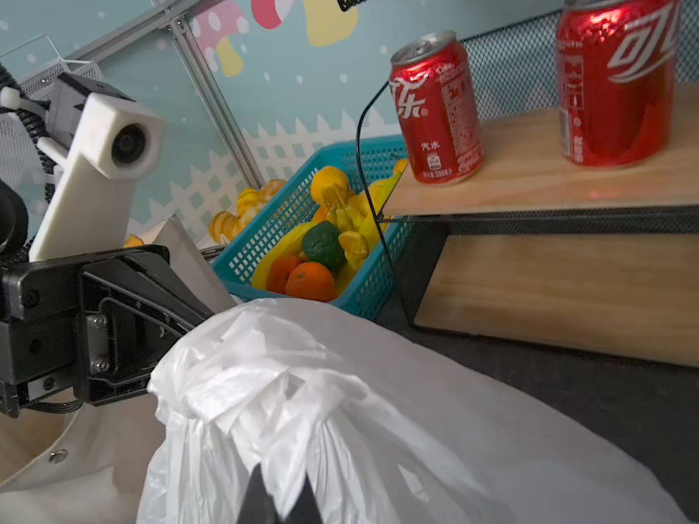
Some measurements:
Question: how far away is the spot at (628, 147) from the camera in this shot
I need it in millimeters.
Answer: 328mm.

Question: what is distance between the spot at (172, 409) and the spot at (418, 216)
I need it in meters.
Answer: 0.321m.

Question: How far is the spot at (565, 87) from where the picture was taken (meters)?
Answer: 0.323m.

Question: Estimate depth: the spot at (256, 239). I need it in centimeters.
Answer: 63.9cm.

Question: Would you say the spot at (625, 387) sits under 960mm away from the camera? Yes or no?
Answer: Yes.

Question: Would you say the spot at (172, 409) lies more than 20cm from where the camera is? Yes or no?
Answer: No.

